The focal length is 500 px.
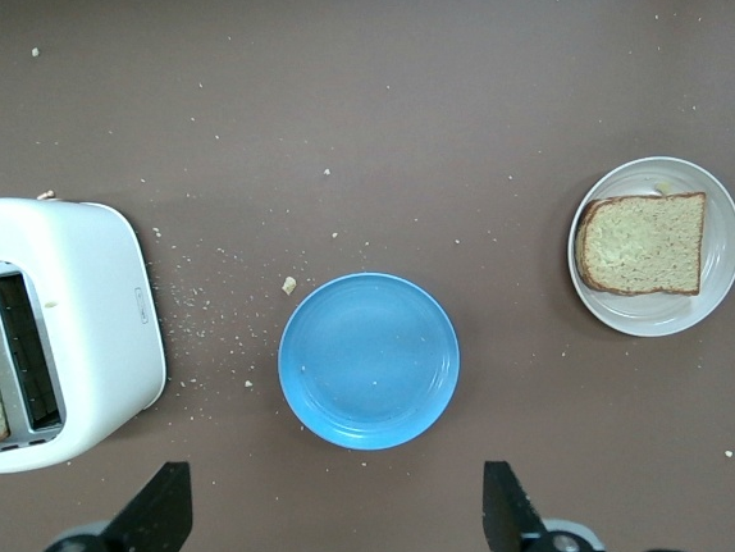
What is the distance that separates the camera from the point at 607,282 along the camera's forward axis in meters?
0.543

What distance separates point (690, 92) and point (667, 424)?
0.383m

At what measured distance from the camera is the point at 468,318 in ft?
1.849

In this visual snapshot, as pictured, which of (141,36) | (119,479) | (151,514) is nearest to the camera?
(151,514)

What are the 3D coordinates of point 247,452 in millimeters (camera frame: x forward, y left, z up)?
(568, 138, -204)

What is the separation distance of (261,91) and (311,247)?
17.6cm

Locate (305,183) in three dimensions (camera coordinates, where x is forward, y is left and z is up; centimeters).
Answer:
(54.6, 6.8, 10.1)

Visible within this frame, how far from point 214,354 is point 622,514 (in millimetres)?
522

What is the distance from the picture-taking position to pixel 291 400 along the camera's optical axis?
0.540m

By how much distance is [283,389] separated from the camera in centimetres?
53.6

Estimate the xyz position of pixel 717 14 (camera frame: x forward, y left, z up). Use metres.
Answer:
(0.547, -0.387, 0.288)

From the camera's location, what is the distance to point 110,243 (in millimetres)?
472

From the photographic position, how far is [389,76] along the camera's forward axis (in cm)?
54.0

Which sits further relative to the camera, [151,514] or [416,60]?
[416,60]

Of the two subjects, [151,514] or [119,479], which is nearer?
[151,514]

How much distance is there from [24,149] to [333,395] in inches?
16.82

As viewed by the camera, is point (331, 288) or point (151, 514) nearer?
point (151, 514)

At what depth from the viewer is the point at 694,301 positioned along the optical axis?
0.558m

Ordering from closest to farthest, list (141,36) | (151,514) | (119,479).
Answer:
(151,514)
(141,36)
(119,479)

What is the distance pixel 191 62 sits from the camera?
0.532 metres

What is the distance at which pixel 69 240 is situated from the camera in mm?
408

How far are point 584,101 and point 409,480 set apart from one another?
0.475 metres

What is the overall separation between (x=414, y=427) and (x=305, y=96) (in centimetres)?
38.2
